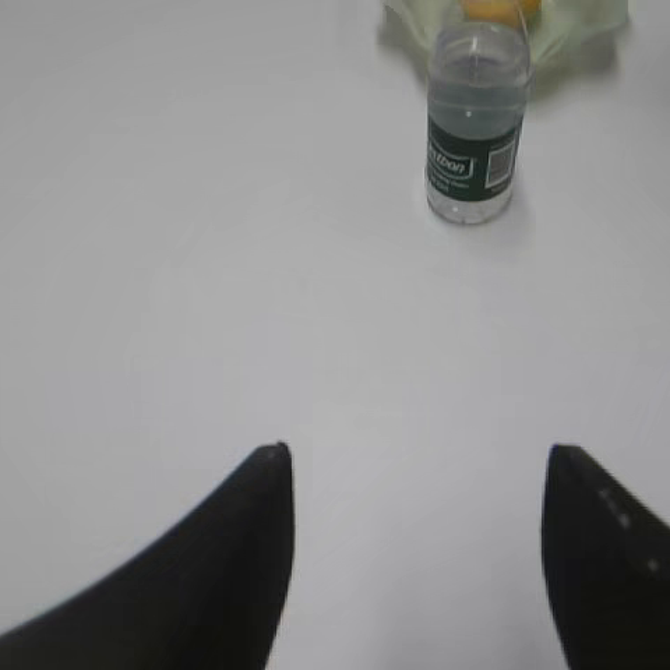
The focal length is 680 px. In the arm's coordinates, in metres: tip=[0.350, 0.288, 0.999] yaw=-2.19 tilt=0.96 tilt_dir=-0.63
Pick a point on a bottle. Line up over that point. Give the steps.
Bottle: at (475, 126)
Spot straight below the gripper: below the image
Gap right in the image ~ 0.037 m
Gap up in the image ~ 0.266 m
Image right, in the arm's axes = (cos(yaw), sin(yaw)) = (cos(-2.19), sin(-2.19)) = (-0.580, -0.814)
Image up, in the arm's axes = (-sin(yaw), cos(yaw)) = (0.814, -0.580)
Move = gap right * image right + gap up * image up = 0.037 * (-0.580, -0.814) + 0.266 * (0.814, -0.580) = (0.195, -0.184) m
New position = tip + move = (0.350, 0.288) + (0.195, -0.184) = (0.545, 0.104) m
Distance to move = sqrt(0.195**2 + (-0.184)**2) = 0.268 m
Already lined up (within 0.02 m)? 0.268 >= 0.02, so no
